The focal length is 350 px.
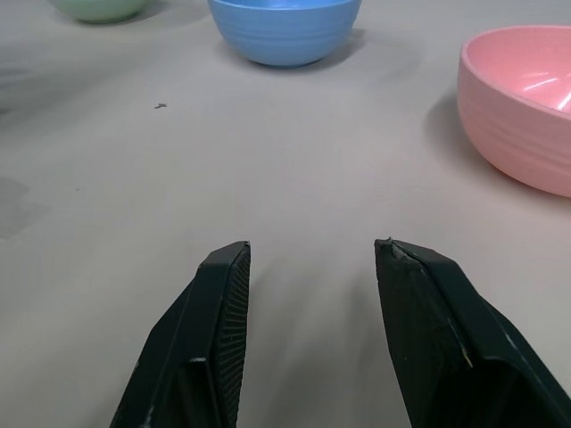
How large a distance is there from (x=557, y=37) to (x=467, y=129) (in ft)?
0.317

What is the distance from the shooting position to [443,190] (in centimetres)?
19.0

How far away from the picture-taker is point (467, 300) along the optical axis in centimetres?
6.4

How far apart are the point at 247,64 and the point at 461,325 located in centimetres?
28.9

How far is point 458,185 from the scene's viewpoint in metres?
0.192

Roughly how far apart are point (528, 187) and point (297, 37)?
0.180 meters

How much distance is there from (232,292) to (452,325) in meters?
0.042

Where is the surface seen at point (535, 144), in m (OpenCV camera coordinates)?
(0.114, -0.031, 0.153)

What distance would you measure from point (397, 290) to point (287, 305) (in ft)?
0.193

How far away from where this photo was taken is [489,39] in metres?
0.205

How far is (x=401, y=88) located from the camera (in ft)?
0.888

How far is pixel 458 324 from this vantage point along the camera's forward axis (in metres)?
0.061

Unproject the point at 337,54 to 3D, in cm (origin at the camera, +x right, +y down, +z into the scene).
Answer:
(5.1, -14.3, 31.3)

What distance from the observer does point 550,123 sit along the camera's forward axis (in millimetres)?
141

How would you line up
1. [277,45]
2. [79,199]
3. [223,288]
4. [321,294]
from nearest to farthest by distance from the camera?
[223,288] < [321,294] < [79,199] < [277,45]

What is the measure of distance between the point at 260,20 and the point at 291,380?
0.232m

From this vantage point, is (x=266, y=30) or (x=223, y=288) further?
(x=266, y=30)

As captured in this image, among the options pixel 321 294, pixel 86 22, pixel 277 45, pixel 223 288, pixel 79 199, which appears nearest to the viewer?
pixel 223 288

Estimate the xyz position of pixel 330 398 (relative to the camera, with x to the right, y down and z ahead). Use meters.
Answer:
(0.015, 0.057, 0.106)

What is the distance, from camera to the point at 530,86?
22.3 cm

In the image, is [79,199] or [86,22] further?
[86,22]

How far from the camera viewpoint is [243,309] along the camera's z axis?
8.6cm

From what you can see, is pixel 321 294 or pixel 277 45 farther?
pixel 277 45
